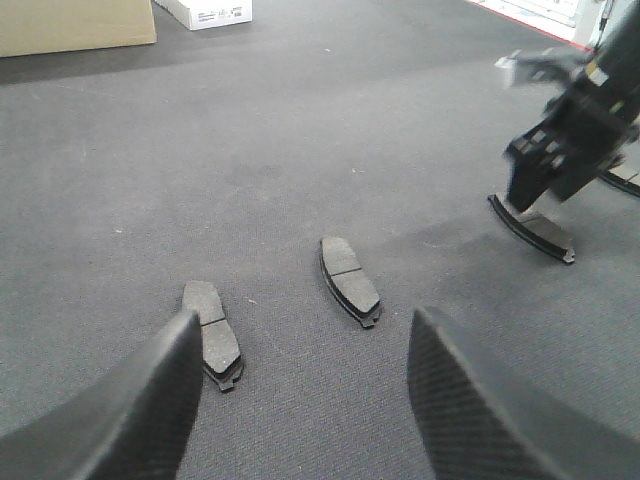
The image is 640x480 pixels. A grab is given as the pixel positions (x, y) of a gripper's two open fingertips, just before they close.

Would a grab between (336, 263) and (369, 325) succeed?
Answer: No

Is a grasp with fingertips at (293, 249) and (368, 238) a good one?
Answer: No

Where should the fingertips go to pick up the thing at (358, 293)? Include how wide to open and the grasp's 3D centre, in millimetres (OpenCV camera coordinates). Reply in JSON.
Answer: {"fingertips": [[316, 284], [371, 272]], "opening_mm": 54, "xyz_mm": [33, 56, 458]}

